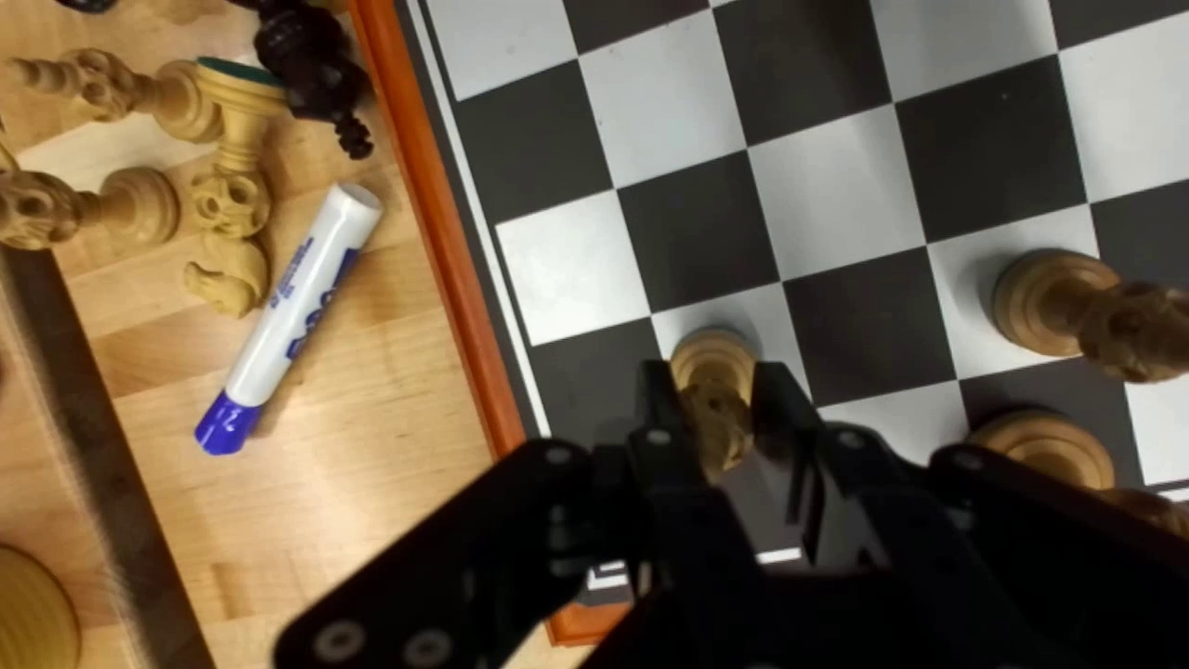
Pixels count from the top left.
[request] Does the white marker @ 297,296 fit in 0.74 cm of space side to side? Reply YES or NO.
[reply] NO
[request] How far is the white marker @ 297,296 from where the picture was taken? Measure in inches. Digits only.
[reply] 9.6
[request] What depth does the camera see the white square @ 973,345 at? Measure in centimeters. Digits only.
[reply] 19.9
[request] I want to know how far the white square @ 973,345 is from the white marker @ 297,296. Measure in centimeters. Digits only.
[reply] 22.2
